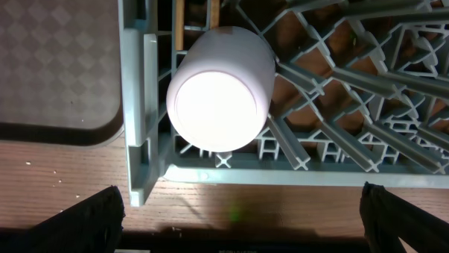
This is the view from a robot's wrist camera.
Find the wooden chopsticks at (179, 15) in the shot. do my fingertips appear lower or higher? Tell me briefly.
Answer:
The fingertips are lower in the shot.
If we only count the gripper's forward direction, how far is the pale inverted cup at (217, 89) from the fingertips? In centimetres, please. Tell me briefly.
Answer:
Approx. 4.8 cm.
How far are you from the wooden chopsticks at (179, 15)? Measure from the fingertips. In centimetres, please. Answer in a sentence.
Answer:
It's 15.3 cm.
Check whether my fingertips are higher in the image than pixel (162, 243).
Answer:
Yes.
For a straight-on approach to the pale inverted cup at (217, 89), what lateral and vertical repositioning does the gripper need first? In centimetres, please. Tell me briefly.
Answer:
Roughly 1.0 cm to the left and 3.2 cm up.
